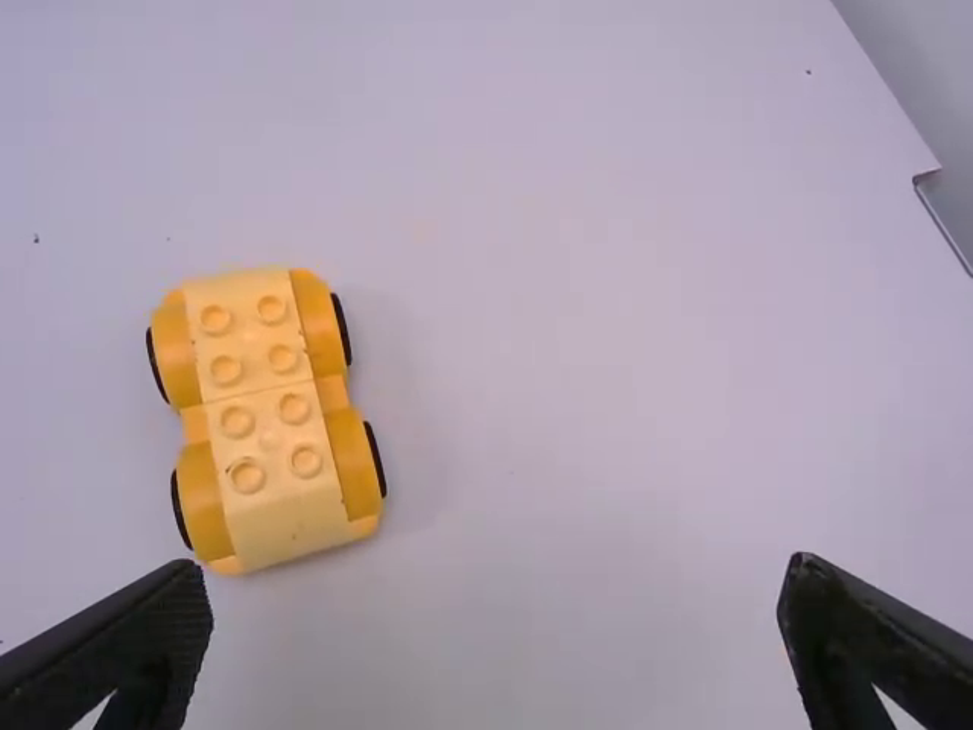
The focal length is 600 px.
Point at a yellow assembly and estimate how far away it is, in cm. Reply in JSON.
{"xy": [278, 479], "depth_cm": 16.7}
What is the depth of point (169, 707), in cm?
8.4
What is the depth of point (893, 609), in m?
0.07
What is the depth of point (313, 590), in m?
0.20
